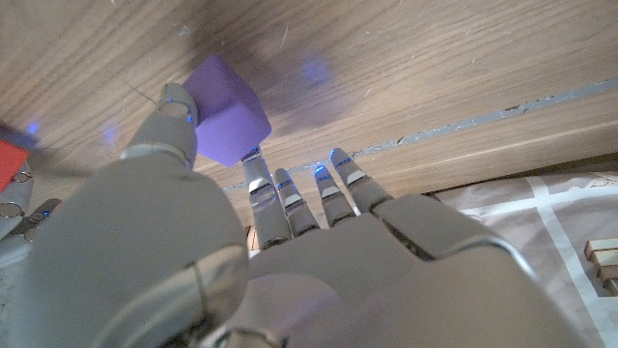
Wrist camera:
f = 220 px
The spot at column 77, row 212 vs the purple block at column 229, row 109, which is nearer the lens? spot at column 77, row 212
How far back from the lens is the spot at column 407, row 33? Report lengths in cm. 14.6
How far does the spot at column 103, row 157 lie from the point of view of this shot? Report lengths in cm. 25.8
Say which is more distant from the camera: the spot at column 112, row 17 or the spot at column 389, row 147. spot at column 389, row 147
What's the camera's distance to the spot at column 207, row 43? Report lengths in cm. 14.3
